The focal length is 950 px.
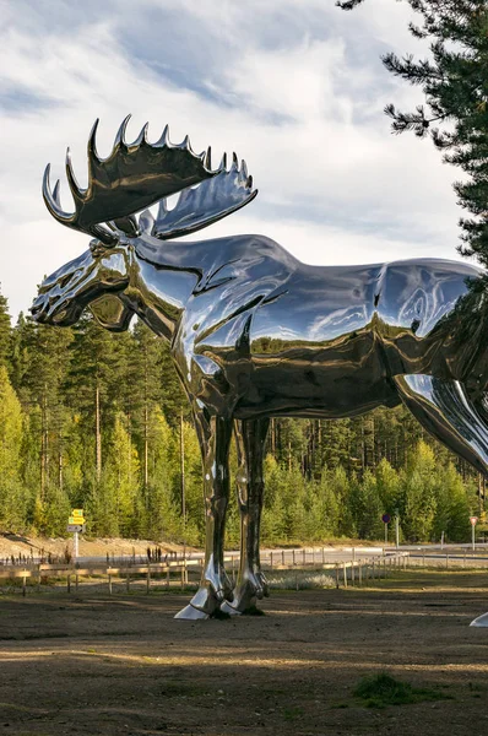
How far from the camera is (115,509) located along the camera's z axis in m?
65.2

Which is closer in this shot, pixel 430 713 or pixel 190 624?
pixel 430 713

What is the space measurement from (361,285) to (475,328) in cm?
159

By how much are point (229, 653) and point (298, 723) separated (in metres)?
3.37

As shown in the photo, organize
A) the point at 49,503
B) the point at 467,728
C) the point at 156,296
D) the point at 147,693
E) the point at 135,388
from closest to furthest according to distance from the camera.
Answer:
the point at 467,728 < the point at 147,693 < the point at 156,296 < the point at 49,503 < the point at 135,388

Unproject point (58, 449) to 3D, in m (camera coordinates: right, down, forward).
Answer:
(-14.70, 6.45, 74.81)

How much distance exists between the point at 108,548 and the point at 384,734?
5327 centimetres

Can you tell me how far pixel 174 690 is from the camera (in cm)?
785

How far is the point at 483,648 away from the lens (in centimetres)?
1012

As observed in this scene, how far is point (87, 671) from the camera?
8586 mm

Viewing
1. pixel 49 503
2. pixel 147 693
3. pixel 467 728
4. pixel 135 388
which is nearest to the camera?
pixel 467 728

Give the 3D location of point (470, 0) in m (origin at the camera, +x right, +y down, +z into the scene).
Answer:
(2.24, -3.63, 9.34)

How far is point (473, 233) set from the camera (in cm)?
1015

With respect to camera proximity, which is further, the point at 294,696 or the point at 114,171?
the point at 114,171

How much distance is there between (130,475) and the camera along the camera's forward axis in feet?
243

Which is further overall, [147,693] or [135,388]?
[135,388]

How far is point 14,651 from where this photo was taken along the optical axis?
10.2m

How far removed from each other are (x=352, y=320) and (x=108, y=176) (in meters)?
4.10

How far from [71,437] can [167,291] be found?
68.1 m

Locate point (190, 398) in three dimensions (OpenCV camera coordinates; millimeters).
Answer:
(-734, 414, 13016)

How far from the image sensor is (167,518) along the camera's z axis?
66750 mm

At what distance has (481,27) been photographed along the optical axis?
840cm

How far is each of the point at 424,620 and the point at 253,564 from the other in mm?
2633
